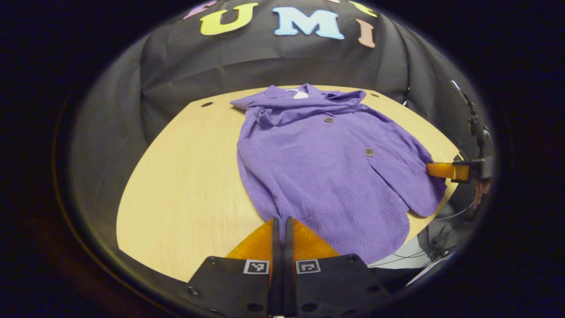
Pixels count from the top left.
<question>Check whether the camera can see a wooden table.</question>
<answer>yes</answer>
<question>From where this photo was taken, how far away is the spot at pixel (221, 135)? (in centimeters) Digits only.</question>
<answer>31.7</answer>
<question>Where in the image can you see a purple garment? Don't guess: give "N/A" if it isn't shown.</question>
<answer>(329, 163)</answer>
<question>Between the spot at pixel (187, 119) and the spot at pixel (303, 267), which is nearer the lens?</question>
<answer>spot at pixel (303, 267)</answer>
